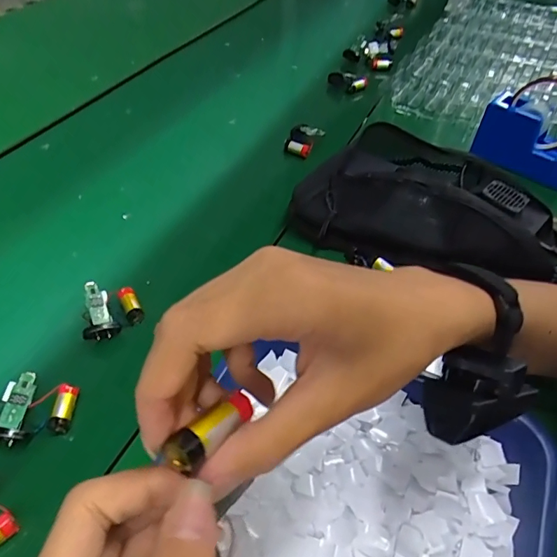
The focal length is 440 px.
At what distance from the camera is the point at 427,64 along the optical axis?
789 millimetres

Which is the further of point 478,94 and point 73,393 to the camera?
point 478,94

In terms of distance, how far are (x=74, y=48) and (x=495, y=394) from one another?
30.80 inches

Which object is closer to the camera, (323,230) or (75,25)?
(323,230)

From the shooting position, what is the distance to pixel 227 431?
166mm

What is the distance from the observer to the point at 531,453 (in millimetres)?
321

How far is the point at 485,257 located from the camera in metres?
0.45

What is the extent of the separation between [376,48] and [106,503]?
847mm

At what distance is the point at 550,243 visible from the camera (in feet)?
1.51

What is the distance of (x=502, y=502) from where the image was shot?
310 mm

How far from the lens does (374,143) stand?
51.9 cm

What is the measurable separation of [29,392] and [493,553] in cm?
35.2

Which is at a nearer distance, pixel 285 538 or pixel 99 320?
pixel 285 538

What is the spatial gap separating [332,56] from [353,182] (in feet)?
1.39

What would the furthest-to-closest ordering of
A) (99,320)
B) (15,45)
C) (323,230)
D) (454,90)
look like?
1. (454,90)
2. (15,45)
3. (323,230)
4. (99,320)

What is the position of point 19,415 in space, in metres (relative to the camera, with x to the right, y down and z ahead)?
(-0.200, 0.106, 0.344)

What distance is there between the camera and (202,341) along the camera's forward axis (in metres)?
0.15

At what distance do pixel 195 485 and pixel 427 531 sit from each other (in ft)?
0.68

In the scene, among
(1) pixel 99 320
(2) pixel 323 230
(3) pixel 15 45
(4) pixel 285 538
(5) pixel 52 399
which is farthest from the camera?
(3) pixel 15 45

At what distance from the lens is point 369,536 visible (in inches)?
11.01

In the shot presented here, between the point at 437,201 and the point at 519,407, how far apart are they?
0.26 metres

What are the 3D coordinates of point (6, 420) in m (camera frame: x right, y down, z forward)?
(-0.208, 0.108, 0.340)

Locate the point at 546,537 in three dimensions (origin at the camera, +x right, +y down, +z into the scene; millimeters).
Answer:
(165, 159, 273)
